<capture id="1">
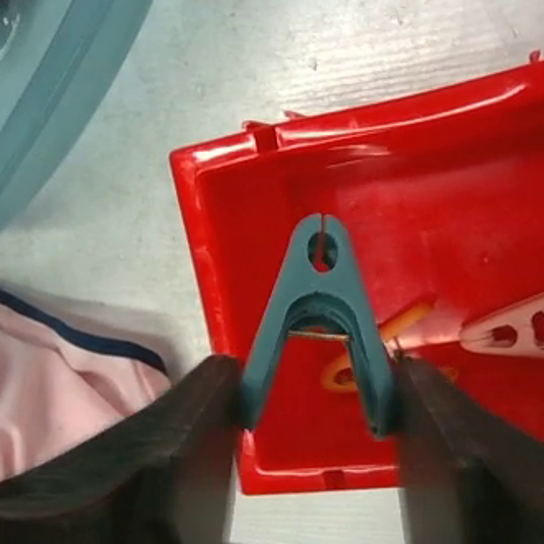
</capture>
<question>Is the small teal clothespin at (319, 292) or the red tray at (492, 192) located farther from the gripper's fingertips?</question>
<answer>red tray</answer>
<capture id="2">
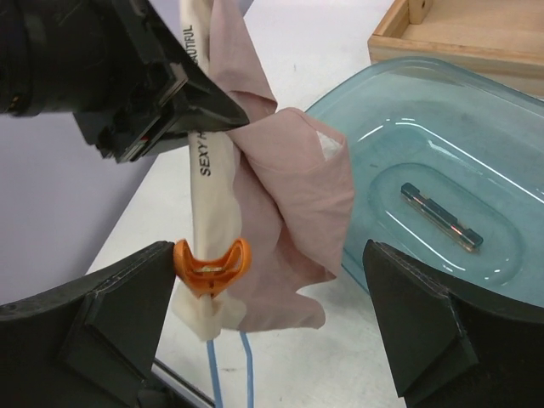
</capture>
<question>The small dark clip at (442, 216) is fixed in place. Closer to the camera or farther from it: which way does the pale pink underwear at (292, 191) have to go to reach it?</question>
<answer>farther</answer>
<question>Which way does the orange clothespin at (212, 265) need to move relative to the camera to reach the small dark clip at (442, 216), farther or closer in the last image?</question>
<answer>farther</answer>
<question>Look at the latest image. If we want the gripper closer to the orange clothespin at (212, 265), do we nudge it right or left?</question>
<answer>left</answer>
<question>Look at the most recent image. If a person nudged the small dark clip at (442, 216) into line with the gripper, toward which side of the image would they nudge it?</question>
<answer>left</answer>
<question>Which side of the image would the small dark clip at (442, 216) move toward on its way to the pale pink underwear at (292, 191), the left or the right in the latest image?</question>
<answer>left</answer>
